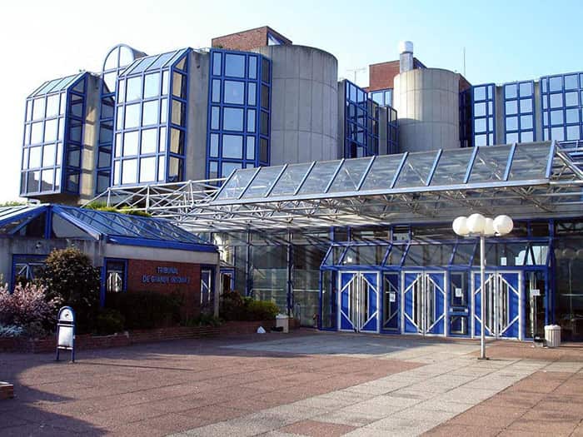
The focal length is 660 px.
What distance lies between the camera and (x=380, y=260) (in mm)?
26812

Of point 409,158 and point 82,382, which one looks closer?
point 82,382

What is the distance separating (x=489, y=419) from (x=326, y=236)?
65.3 feet

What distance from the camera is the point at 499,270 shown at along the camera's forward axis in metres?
23.5

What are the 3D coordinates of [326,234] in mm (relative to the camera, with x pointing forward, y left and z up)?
(29016, -1523, -697)

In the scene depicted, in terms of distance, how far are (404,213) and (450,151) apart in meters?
5.66

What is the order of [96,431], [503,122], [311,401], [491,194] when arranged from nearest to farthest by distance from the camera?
[96,431] → [311,401] → [491,194] → [503,122]

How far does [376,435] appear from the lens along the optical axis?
8.32 m

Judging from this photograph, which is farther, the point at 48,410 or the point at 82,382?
the point at 82,382

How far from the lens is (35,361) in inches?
574

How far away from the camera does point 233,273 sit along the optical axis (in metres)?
31.5

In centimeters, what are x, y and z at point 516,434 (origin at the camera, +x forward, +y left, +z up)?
(841, -288, -275)

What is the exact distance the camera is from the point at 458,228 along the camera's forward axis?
18016 mm

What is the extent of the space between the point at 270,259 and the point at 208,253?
19.0ft

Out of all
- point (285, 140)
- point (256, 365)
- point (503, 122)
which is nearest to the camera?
point (256, 365)

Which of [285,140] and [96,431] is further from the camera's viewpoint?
[285,140]

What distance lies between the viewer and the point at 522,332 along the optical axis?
22.9 m

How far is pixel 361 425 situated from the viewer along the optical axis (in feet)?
29.2

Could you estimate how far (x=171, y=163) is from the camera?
41844 millimetres

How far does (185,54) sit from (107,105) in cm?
797

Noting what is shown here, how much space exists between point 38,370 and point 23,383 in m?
1.58

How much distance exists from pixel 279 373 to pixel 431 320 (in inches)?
482

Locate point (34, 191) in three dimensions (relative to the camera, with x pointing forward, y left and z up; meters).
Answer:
(46.53, 18.15, 1.88)
